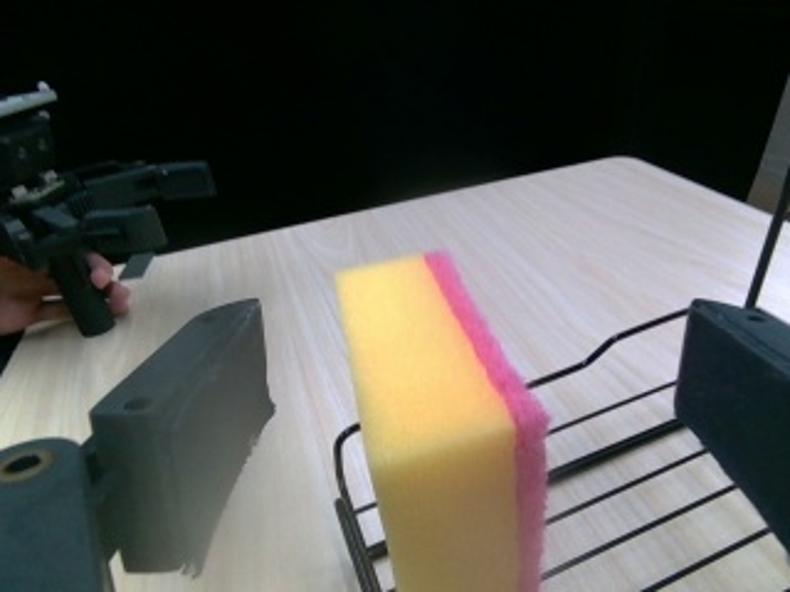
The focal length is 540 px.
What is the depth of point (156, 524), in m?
0.066
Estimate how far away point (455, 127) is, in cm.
87.1
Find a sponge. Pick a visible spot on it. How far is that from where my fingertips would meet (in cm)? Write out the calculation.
Where the fingertips would meet: pixel (466, 326), depth ≈ 11.2 cm
Sponge: pixel (445, 427), depth ≈ 8.8 cm
Forward = object depth - fingertip depth = 8.8 - 11.2 = -2.4 cm
Right of the fingertips ≈ -0.5 cm
Down from the fingertips ≈ 1.5 cm
Straight-line distance = √(forward² + right² + down²) = √((-2.4)² + (-0.5)² + 1.5²) = 2.9 cm
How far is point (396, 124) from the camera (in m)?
0.838
